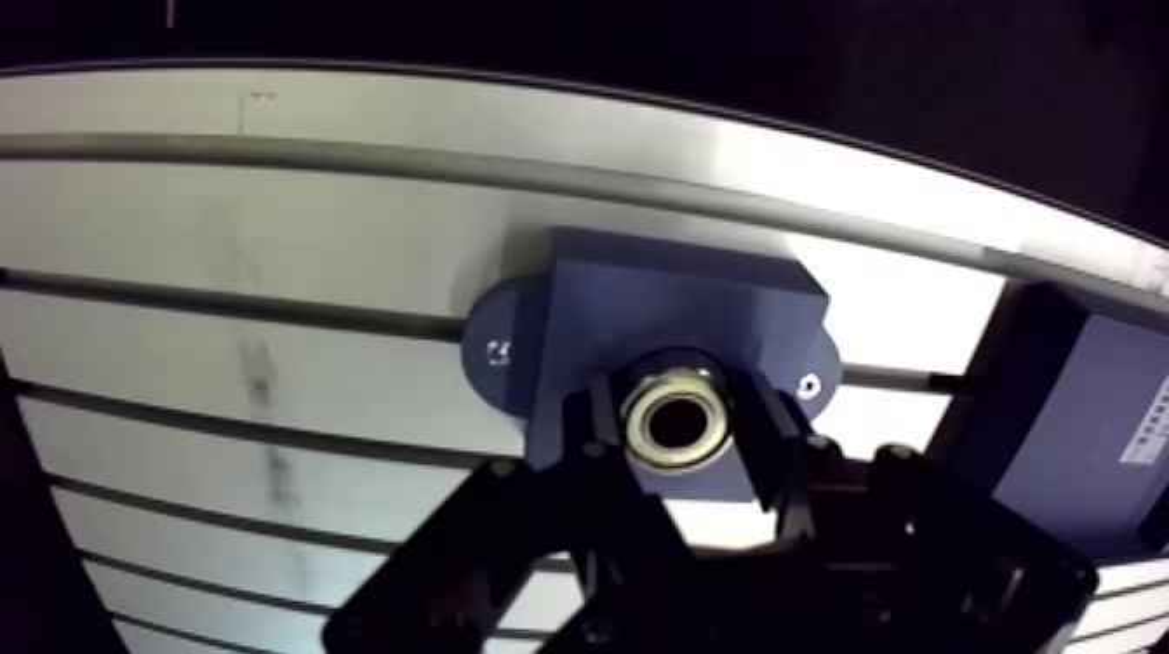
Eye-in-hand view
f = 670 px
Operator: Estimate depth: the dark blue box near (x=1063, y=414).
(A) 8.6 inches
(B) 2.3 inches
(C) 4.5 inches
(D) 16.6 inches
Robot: A
